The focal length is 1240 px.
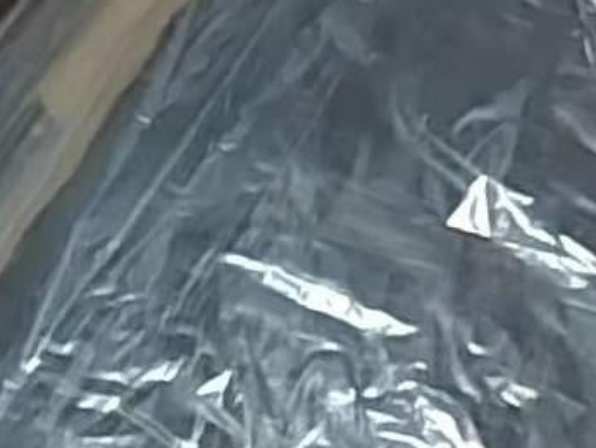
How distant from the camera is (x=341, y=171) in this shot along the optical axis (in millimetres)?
373

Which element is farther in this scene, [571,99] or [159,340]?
[571,99]

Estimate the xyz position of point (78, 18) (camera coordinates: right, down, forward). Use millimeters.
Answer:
(-75, -70, 422)

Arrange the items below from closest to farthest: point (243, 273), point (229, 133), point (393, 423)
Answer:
point (393, 423), point (243, 273), point (229, 133)

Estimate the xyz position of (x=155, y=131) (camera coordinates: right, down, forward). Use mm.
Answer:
(-44, -29, 389)

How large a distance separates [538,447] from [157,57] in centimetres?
18.2

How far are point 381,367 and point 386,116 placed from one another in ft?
0.30

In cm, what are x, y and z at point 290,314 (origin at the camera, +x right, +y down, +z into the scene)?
(-0.2, 2.5, 34.1)

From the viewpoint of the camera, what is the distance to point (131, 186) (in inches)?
14.88

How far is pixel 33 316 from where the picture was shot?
353 millimetres

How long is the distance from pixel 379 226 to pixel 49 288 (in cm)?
9.7

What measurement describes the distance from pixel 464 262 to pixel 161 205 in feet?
0.30

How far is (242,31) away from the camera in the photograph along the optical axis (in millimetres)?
411

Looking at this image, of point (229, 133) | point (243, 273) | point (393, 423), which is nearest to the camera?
point (393, 423)

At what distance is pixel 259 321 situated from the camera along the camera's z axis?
0.34 meters

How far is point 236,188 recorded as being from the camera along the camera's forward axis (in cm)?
37.2

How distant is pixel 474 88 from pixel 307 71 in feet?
0.18

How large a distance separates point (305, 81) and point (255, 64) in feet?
0.06

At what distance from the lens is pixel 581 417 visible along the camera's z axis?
0.32 m

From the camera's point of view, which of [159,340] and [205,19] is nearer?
[159,340]

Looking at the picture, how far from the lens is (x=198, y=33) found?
0.41m

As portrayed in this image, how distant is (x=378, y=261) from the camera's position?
35.0cm
